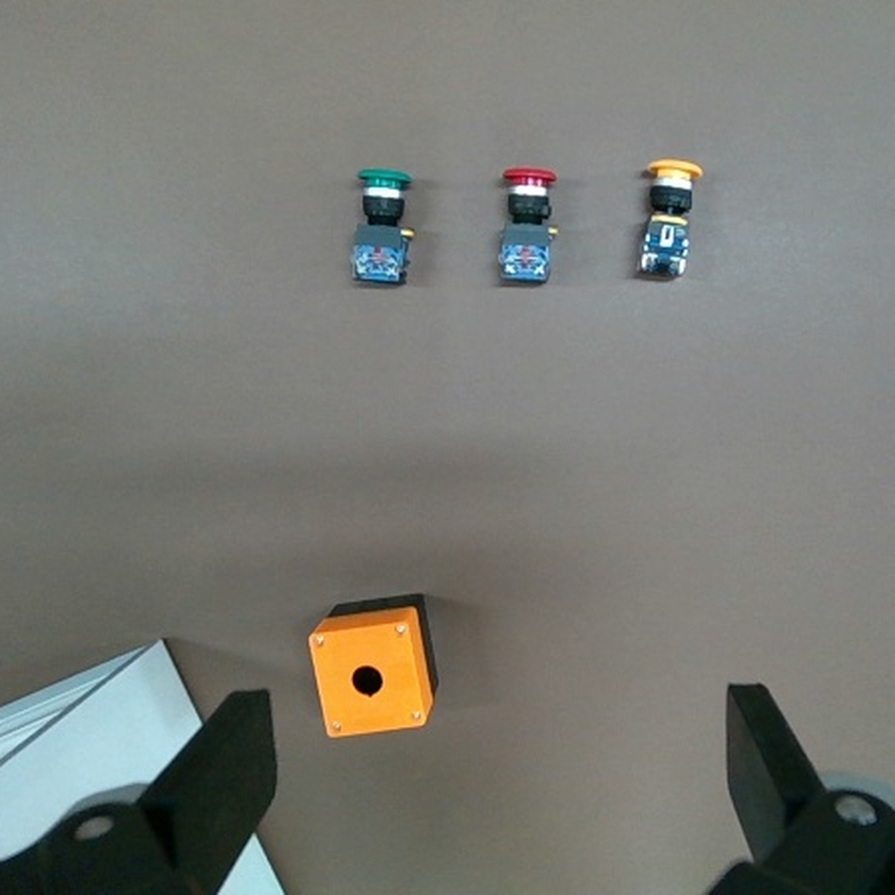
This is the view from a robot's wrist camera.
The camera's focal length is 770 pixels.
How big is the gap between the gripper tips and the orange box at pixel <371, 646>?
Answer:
40.7 centimeters
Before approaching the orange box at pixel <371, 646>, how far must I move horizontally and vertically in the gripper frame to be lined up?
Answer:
11.1 centimeters to the left / 14.3 centimeters down
